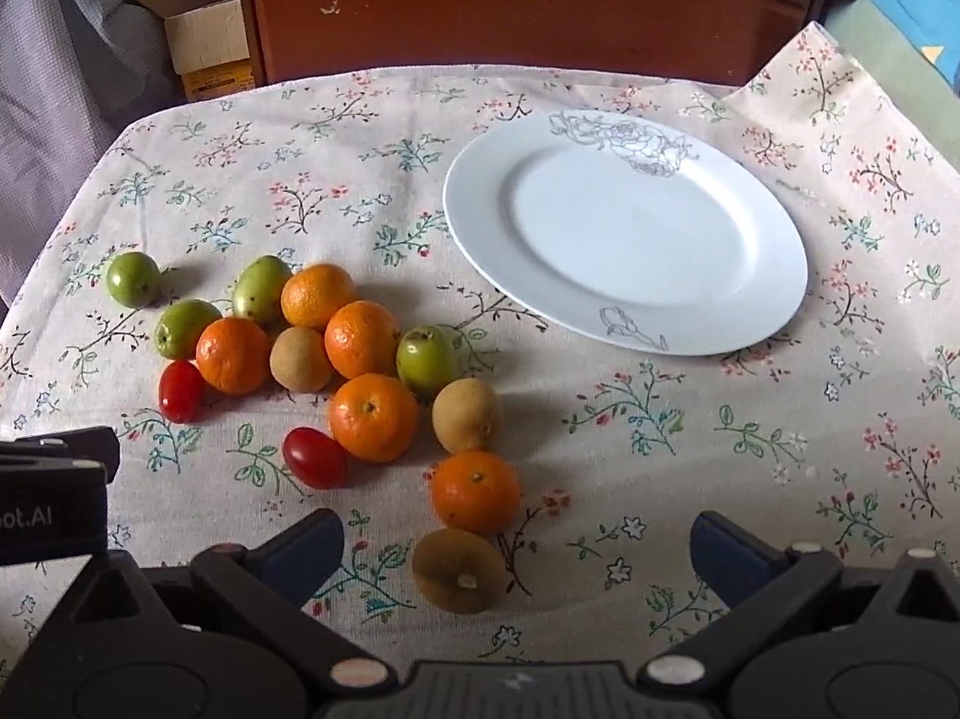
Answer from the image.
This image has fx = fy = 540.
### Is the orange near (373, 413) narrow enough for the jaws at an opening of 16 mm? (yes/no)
No

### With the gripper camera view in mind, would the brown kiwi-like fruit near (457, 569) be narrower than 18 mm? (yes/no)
No

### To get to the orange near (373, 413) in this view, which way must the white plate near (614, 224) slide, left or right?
Left

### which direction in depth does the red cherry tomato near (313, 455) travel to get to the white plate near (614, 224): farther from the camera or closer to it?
Farther

